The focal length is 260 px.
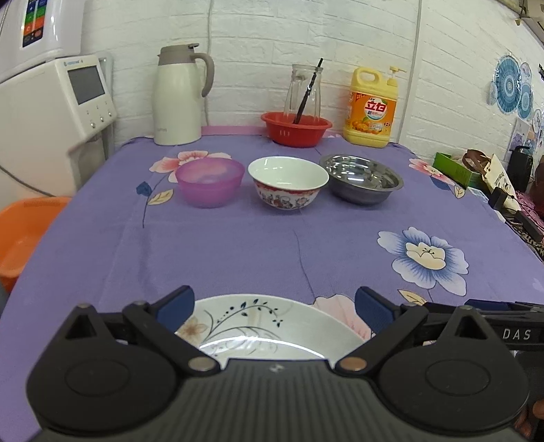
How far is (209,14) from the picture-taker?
516mm

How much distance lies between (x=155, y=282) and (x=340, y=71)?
74.7cm

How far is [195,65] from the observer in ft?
1.710

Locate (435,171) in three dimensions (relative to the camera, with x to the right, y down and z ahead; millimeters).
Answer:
(444, -136, 590)

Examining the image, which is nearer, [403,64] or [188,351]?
[188,351]

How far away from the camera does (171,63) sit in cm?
48.6

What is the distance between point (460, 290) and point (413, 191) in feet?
0.872

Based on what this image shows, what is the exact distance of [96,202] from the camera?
0.344 m

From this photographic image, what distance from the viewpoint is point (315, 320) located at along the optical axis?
0.564ft

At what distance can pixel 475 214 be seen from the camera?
1.357 ft

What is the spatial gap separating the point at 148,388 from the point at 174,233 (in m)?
0.269

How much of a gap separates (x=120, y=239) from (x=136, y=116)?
1.747 ft

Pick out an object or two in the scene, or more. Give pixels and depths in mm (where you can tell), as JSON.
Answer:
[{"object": "purple tabletop", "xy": [271, 252], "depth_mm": 285}, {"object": "purple bowl", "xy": [210, 181]}, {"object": "ceramic bowl", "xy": [288, 185]}, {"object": "steel bowl", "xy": [361, 183]}, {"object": "flowered plate", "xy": [267, 328], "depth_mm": 176}]

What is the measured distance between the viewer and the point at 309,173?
1.260 feet

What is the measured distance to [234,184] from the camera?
0.341 metres

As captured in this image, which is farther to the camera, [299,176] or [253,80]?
[253,80]

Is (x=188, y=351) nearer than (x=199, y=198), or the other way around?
(x=188, y=351)

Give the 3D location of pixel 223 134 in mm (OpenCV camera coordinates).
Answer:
(-133, -234, 665)
